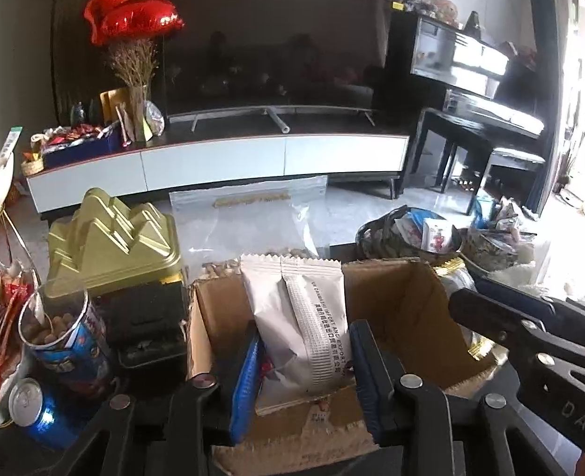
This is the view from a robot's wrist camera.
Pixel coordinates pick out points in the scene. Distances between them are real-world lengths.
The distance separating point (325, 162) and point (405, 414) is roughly 135 centimetres.
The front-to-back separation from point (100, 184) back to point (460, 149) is 47 centimetres.
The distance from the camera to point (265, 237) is 39 centimetres.
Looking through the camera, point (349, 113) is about 153 centimetres away.
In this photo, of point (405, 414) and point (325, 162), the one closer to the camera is point (405, 414).
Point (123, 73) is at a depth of 101 centimetres.
